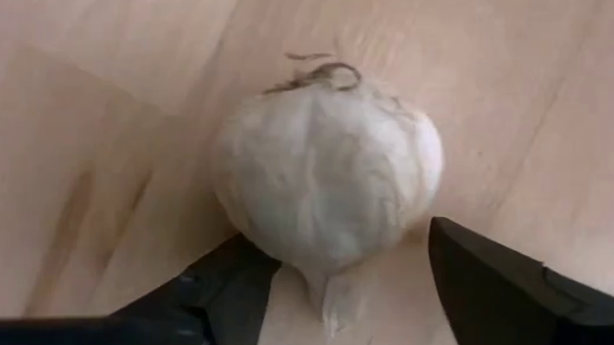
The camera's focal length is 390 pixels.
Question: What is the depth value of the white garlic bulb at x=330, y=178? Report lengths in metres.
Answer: Maybe 0.101 metres.

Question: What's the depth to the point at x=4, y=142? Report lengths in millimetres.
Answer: Roughly 102 millimetres.

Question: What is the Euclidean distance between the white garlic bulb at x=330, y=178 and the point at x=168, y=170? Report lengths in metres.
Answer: Straight line: 0.043 metres.

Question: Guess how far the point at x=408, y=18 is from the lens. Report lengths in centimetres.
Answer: Close to 10.8 centimetres.

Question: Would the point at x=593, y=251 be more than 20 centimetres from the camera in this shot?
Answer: No

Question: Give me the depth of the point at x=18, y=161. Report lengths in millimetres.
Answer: The point at x=18, y=161 sits about 102 millimetres away.

